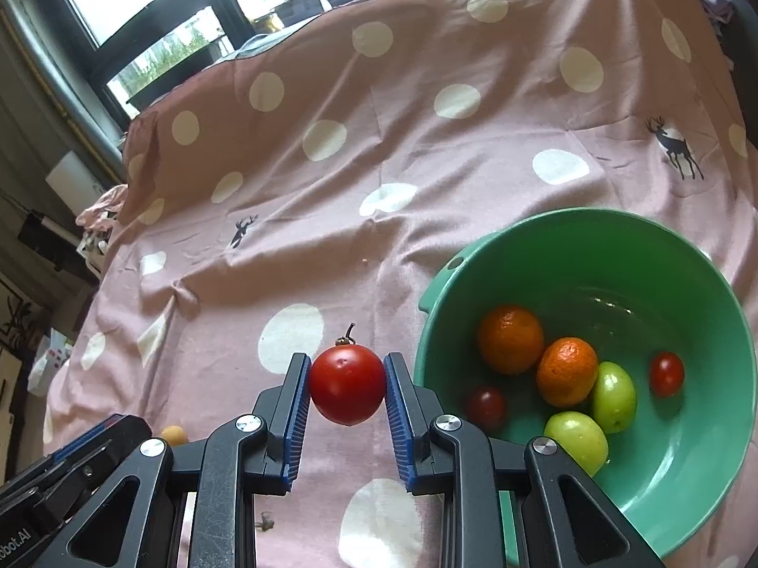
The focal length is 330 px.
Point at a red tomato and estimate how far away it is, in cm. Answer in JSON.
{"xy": [347, 384], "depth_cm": 10.6}
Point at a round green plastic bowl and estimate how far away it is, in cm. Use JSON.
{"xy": [614, 280], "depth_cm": 17.0}
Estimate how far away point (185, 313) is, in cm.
34.8
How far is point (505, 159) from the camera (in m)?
0.320
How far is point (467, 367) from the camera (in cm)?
19.0
